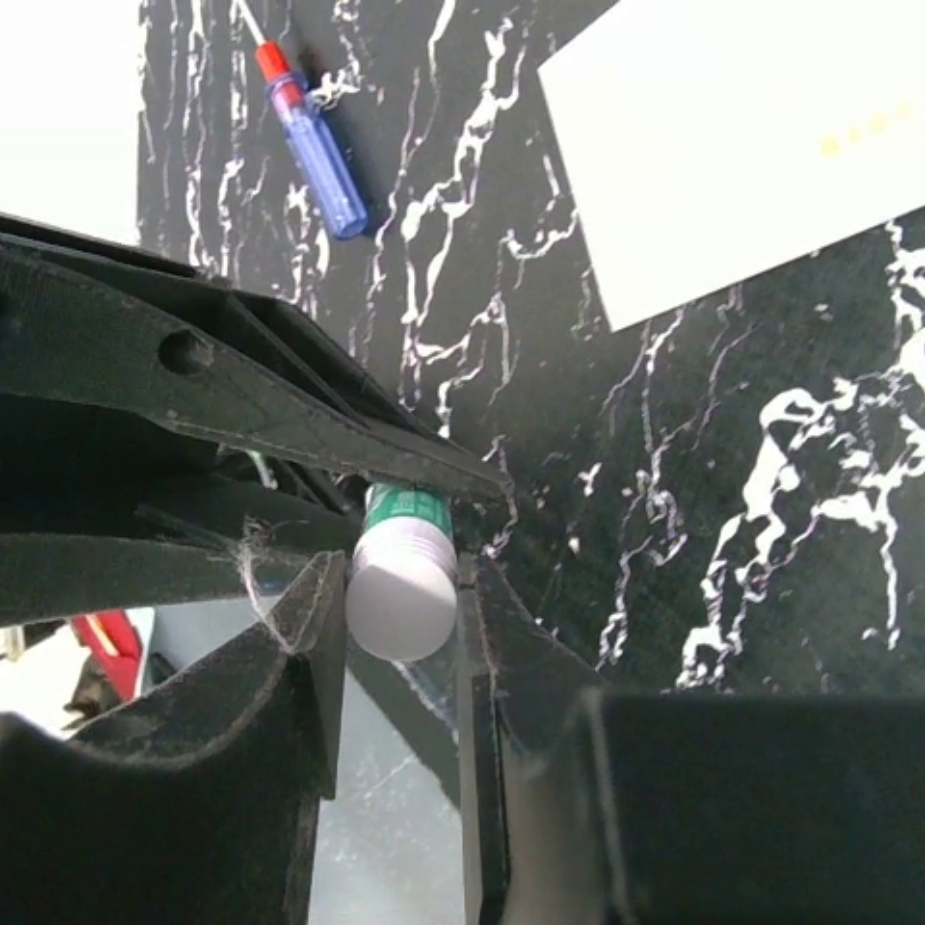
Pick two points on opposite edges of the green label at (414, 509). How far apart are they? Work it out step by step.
Actual size ≈ 1.7 cm
Edge pixels: (368, 506), (450, 512)
Size in pixels = √((450 - 368)² + (512 - 506)²) = 82 px
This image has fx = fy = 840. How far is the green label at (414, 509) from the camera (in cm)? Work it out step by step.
Depth = focal length × actual size / size in pixels = 840 × 1.7 / 82 = 17.4 cm
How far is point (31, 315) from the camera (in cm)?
13.3
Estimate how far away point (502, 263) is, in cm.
37.7
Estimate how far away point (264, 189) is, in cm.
52.4
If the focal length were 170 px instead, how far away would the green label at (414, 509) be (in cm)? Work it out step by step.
Depth = focal length × actual size / size in pixels = 170 × 1.7 / 82 = 3.5 cm
